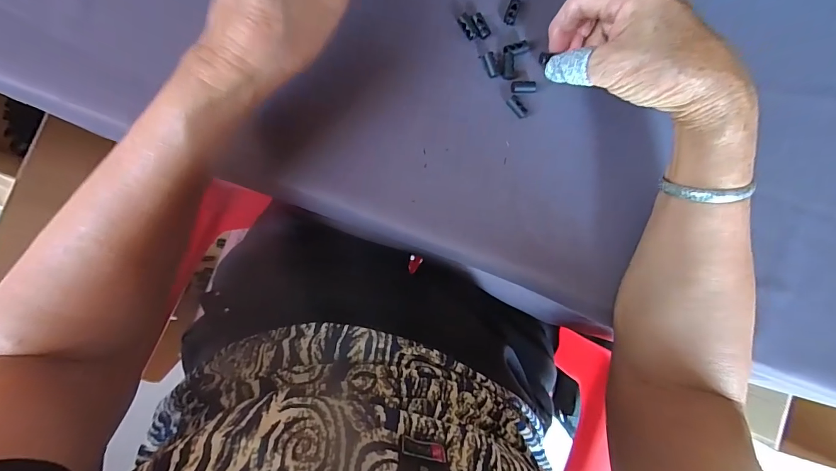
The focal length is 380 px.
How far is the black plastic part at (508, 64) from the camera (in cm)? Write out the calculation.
Edges: (508, 52), (508, 80)
Actual size ≈ 2.2 cm
Size in pixels = 80 - 52 = 28 px
Distance = focal length * actual size / size in pixels = 380 * 2.2 / 28 = 29.9 cm
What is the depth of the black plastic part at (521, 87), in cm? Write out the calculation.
Edges: (510, 87), (536, 87)
Actual size ≈ 2.1 cm
Size in pixels = 536 - 510 = 26 px
Distance = focal length * actual size / size in pixels = 380 * 2.1 / 26 = 30.7 cm
